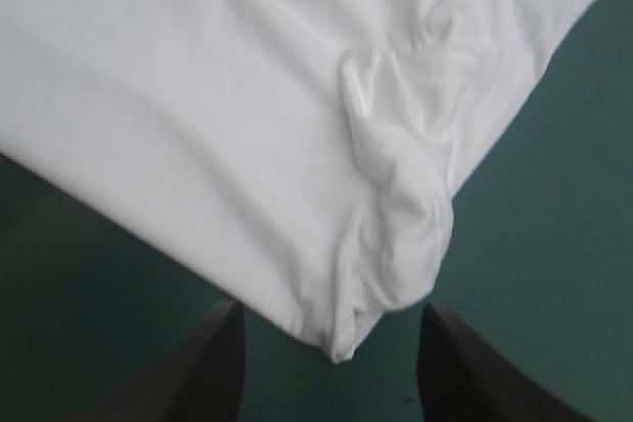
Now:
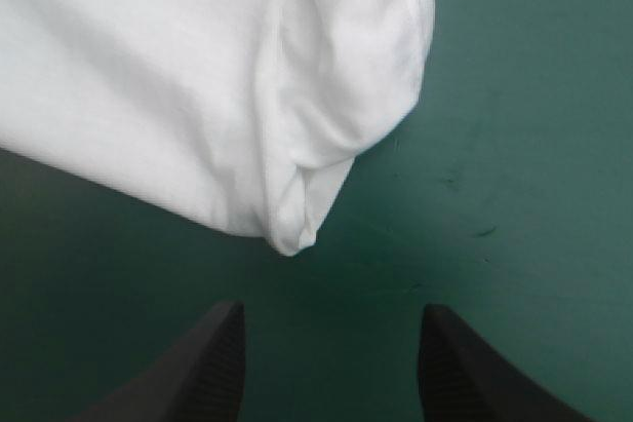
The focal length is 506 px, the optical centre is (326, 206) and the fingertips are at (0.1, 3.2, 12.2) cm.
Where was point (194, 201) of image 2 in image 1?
[281, 315]
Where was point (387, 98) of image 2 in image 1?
[417, 285]
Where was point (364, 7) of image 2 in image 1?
[414, 236]
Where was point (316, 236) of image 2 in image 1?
[353, 355]
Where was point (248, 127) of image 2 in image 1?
[329, 279]
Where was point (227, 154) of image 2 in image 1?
[311, 292]
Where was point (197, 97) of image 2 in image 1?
[301, 254]
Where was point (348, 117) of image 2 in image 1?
[393, 291]
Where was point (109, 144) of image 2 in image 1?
[237, 268]
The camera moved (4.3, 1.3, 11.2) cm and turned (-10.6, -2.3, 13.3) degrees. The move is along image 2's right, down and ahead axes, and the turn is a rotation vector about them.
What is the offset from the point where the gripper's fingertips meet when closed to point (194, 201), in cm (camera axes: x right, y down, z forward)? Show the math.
In image 1: (281, 315)
Lens distortion: small
Without the rotation = (281, 315) rotated by (10.6, 2.3, -13.3) degrees = (317, 225)
Disparity in x = 317 - 194 = 123 px
Pixels from centre = 317 - 326 = -9 px
Depth = (focal length × move right - pixels from centre × move ahead) / disparity = (506 × 4.3 - (-9) × 11.2) / 123 = (2175.8 - (-100.8)) / 123 = 2276.6 / 123 = 18.5 cm
Right of the camera = (x - centre x) × depth / focal length = (194 - 326) × 18.5 / 506 = -4.8 cm
Down from the camera = (y - centre y) × depth / focal length = (201 - 206) × 18.5 / 506 = -0.2 cm
From the fingertips = (right, down, depth) - fingertips = (-4.8, -0.2, 18.5) - (0.1, 3.2, 12.2) = (-4.9, -3.4, 6.3) cm
If I closed now, would that point be between the fingertips? no
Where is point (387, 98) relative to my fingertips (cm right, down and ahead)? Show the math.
In image 1: (417, 285)
Lens distortion: small
Without the rotation = (417, 285) rotated by (10.6, 2.3, -13.3) degrees = (442, 166)
Disparity in y = 166 - 98 = 68 px
Pixels from centre = 166 - 206 = -40 px
Depth = (focal length × move down - pixels from centre × move ahead) / disparity = (506 × 1.3 - (-40) × 11.2) / 68 = (657.8 - (-448)) / 68 = 1105.8 / 68 = 16.3 cm
Right of the camera = (x - centre x) × depth / focal length = (387 - 326) × 16.3 / 506 = 2.0 cm
Down from the camera = (y - centre y) × depth / focal length = (98 - 206) × 16.3 / 506 = -3.5 cm
From the fingertips = (right, down, depth) - fingertips = (2.0, -3.5, 16.3) - (0.1, 3.2, 12.2) = (1.9, -6.7, 4.1) cm
If I closed now, would that point be between the fingertips? no
